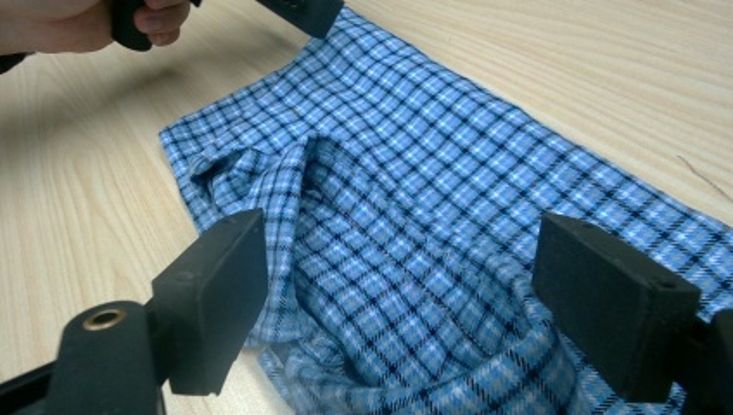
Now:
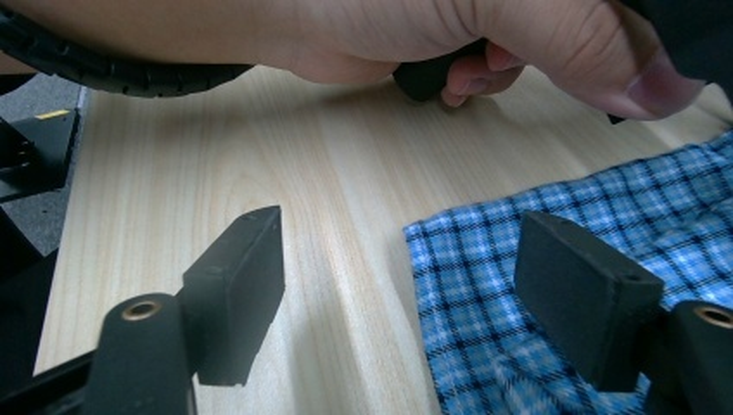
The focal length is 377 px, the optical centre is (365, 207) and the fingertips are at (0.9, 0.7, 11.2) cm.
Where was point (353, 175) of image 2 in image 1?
[139, 123]
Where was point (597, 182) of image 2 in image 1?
[264, 84]
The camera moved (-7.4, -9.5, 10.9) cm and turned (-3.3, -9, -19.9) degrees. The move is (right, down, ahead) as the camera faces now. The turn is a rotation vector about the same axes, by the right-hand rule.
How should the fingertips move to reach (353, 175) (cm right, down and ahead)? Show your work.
Same point in image 1: (139, 123)
Lens distortion: small
With the camera's turn undone = (139, 123) rotated by (3.3, 9, 19.9) degrees = (251, 48)
Disparity in y = 48 - 175 = -127 px
Pixels from centre = 48 - 207 = -159 px
Depth = (focal length * move down - pixels from centre * move ahead) / disparity = (377 * (-9.5) - (-159) * 10.9) / (-127) = (-3581.5 - (-1733.1)) / (-127) = -1848.4 / (-127) = 14.6 cm
Right of the camera = (x - centre x) * depth / focal length = (353 - 365) * 14.6 / 377 = -0.5 cm
Down from the camera = (y - centre y) * depth / focal length = (175 - 207) * 14.6 / 377 = -1.2 cm
From the fingertips = (right, down, depth) - fingertips = (-0.5, -1.2, 14.6) - (0.9, 0.7, 11.2) = (-1.4, -1.9, 3.4) cm
Is that point where the fingertips would close? no
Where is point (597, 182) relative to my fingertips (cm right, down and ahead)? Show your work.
Same point in image 1: (264, 84)
Lens distortion: small
With the camera's turn undone = (264, 84) rotated by (3.3, 9, 19.9) degrees = (374, 45)
Disparity in x = 374 - 597 = -223 px
Pixels from centre = 374 - 365 = 9 px
Depth = (focal length * move right - pixels from centre * move ahead) / disparity = (377 * (-7.4) - 9 * 10.9) / (-223) = (-2789.8 - 98.1) / (-223) = -2887.9 / (-223) = 13.0 cm
Right of the camera = (x - centre x) * depth / focal length = (597 - 365) * 13.0 / 377 = 8.0 cm
Down from the camera = (y - centre y) * depth / focal length = (182 - 207) * 13.0 / 377 = -0.9 cm
From the fingertips = (right, down, depth) - fingertips = (8.0, -0.9, 13.0) - (0.9, 0.7, 11.2) = (7.1, -1.6, 1.8) cm
Is that point where the fingertips would close? no
